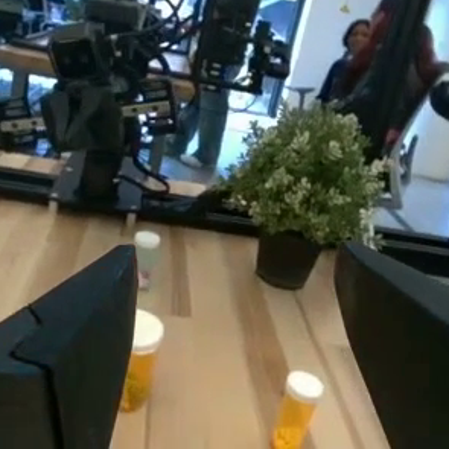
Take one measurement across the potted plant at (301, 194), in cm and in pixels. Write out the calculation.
True size ~ 15.4 cm
Endpoints: (252, 216), (378, 161)
Size in the image = sqrt((378 - 252)**2 + (216 - 161)**2) = 137 px
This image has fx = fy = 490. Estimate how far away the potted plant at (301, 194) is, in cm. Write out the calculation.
Distance from the camera = focal length * true size / size in the image = 490 * 15.4 / 137 = 55.1 cm
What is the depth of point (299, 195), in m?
0.503
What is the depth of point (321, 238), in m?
0.507
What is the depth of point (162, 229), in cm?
69.4
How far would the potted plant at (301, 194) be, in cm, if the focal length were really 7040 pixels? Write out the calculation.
Distance from the camera = focal length * true size / size in the image = 7040 * 15.4 / 137 = 791.4 cm
